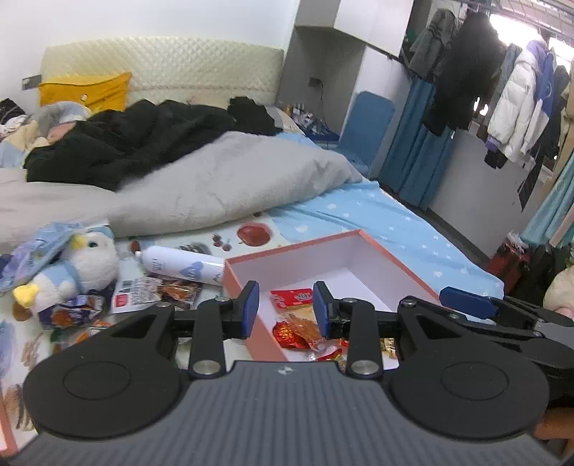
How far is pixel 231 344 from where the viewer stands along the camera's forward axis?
42.7 centimetres

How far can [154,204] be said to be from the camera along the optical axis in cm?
58.5

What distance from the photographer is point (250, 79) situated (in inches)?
70.83

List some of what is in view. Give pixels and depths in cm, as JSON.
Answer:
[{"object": "pink box", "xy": [391, 260], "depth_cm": 54.7}, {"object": "bed", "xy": [395, 222], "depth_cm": 92.6}]

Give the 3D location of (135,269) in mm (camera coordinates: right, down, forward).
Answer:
(-324, 97, 505)

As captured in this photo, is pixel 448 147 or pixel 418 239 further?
pixel 448 147

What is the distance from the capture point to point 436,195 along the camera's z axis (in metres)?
2.261

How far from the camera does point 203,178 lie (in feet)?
2.362

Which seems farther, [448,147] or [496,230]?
[448,147]

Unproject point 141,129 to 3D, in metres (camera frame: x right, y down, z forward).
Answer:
(-0.468, -0.308, 0.738)

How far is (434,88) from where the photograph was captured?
1.887m

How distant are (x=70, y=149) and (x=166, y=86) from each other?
1232mm

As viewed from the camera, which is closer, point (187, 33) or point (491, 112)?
point (491, 112)

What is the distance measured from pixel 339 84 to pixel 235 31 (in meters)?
0.919

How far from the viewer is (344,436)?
0.038 meters

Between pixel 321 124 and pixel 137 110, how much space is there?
64.40 inches

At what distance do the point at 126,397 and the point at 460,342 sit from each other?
0.089m

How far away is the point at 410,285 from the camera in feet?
1.679
